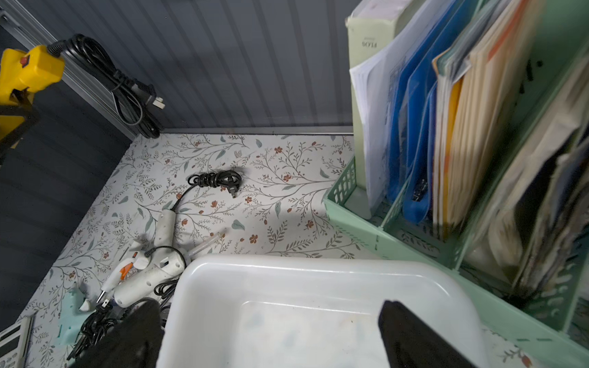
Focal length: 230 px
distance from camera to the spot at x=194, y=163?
About 574 mm from the camera.

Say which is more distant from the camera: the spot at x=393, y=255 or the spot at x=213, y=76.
The spot at x=213, y=76, I'd say.

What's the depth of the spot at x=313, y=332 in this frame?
The spot at x=313, y=332 sits about 329 mm away.

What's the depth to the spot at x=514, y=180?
I'd say 188 mm.

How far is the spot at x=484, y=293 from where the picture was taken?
Roughly 245 mm.

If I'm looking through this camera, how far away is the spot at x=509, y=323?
256 mm from the camera.

